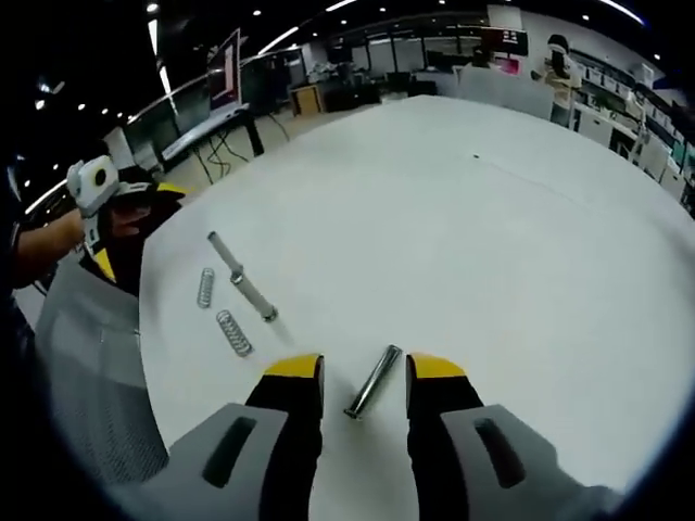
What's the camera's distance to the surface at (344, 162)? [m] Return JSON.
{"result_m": 0.399}

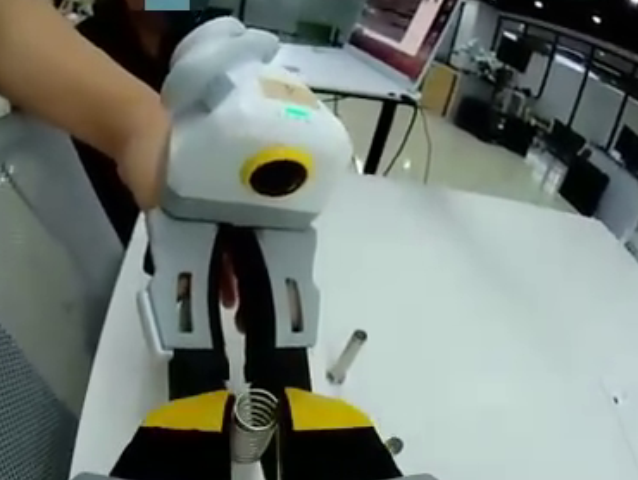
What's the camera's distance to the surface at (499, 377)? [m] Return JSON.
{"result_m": 0.332}

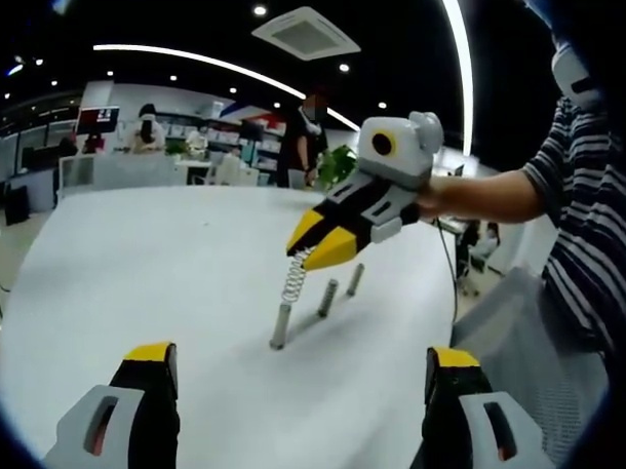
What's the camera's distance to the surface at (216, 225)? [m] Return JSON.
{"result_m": 0.533}

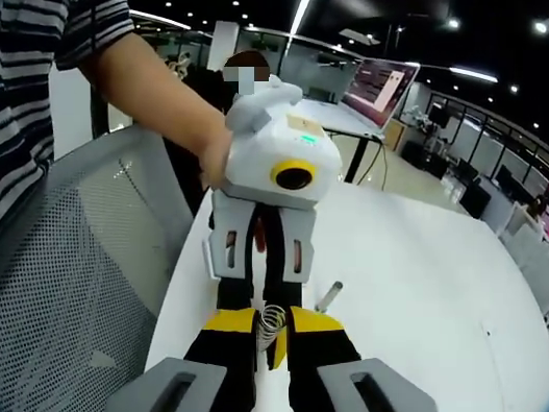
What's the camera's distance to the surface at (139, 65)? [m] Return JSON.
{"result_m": 0.172}

